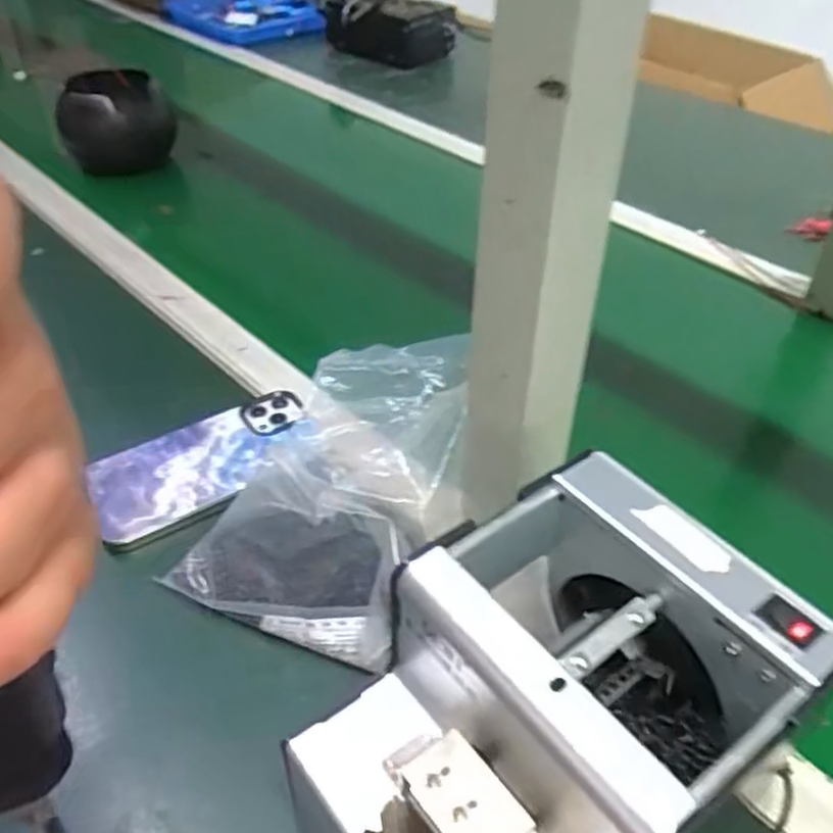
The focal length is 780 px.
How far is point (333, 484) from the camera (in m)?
0.42
